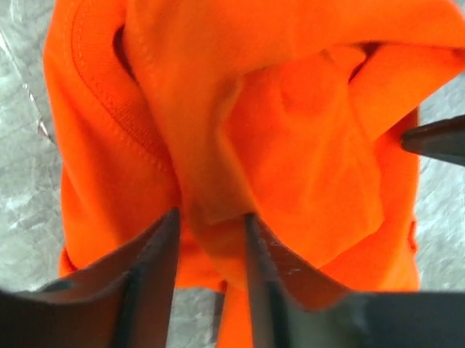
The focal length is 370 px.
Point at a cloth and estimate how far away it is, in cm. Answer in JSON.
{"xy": [256, 89], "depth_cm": 12.5}
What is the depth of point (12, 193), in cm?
16.2
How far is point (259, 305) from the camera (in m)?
0.09
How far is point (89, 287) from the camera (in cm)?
7.4
